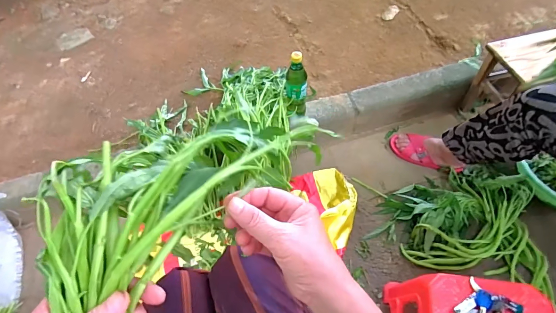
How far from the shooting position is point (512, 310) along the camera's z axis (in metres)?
0.61

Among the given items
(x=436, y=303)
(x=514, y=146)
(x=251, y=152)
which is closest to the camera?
(x=251, y=152)

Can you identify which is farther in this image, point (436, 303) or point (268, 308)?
point (436, 303)

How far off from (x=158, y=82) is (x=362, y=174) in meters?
0.89

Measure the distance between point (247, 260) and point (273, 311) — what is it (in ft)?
0.25

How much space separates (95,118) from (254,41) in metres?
0.74

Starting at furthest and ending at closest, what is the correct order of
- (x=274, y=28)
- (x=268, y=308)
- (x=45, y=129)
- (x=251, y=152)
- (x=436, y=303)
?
(x=274, y=28)
(x=45, y=129)
(x=436, y=303)
(x=268, y=308)
(x=251, y=152)

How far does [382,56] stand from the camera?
1334 mm

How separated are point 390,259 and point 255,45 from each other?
3.405 ft

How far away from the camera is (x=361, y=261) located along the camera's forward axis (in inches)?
36.88

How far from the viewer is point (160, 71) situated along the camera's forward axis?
1332mm

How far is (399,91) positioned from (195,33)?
95.9cm

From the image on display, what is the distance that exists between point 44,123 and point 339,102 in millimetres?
1114

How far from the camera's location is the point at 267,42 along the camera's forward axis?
4.689 feet

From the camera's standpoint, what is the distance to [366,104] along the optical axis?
1088mm

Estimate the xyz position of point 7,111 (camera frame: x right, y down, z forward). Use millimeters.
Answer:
(-1056, -176, 1230)

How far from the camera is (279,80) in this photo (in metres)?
1.15

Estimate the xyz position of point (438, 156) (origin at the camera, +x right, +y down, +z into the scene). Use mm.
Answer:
(558, -1, 1094)

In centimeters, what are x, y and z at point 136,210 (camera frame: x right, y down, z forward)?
(-13.4, 5.1, 29.7)

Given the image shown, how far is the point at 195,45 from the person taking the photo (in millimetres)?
1427

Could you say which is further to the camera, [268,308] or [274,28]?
[274,28]

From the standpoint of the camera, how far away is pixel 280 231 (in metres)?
0.29

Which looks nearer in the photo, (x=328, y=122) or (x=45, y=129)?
(x=328, y=122)
